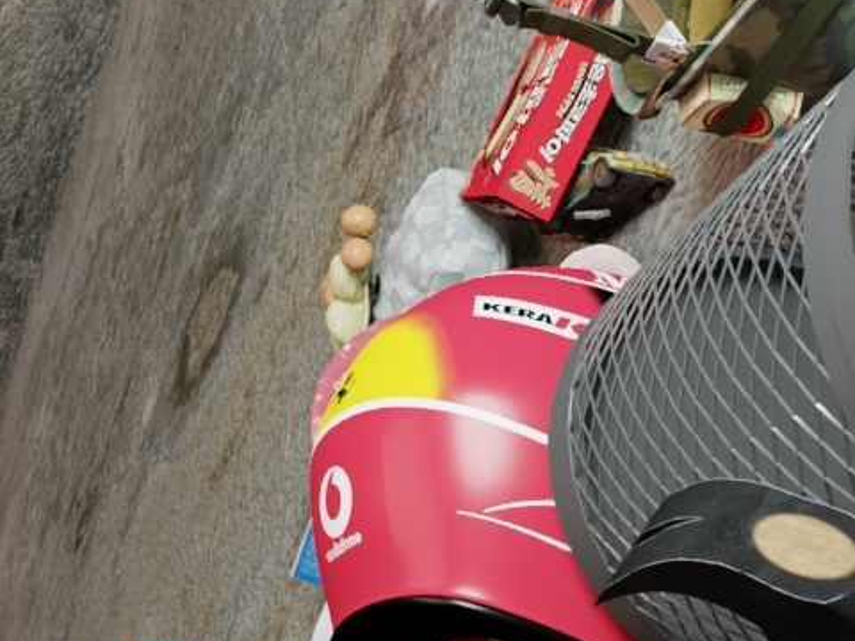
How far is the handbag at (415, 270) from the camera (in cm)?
117.6
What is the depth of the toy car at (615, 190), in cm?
101.2
